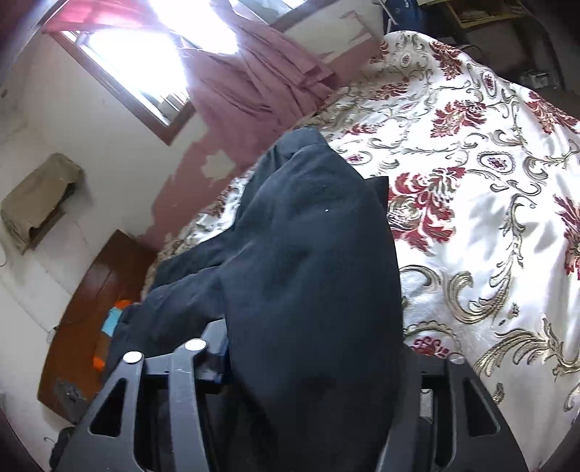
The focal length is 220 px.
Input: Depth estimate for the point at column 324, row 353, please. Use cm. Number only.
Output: 7.1
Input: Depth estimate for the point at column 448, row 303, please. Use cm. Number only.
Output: 16.2
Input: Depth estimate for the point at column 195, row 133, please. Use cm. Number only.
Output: 104.1
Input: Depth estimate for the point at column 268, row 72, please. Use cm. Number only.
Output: 78.8
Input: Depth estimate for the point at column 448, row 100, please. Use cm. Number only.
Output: 36.1
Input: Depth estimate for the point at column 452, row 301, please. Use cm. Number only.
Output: 16.1
